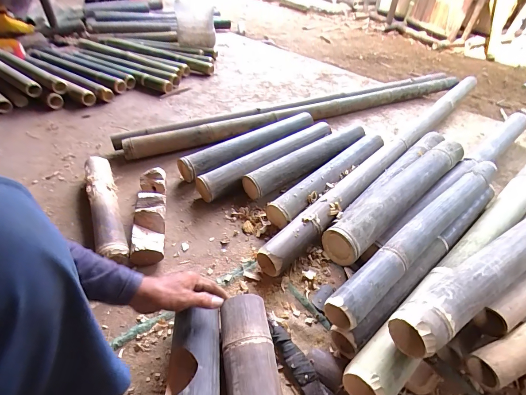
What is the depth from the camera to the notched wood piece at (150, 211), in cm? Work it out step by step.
Edges: (153, 168), (145, 266)
True span across the line of sight ~ 25.5 cm
Span in pixels = sqrt((153 - 145)**2 + (266 - 168)**2) = 98 px
Focal length ~ 290 px
Depth = focal length * true span / span in pixels = 290 * 25.5 / 98 = 75.5 cm
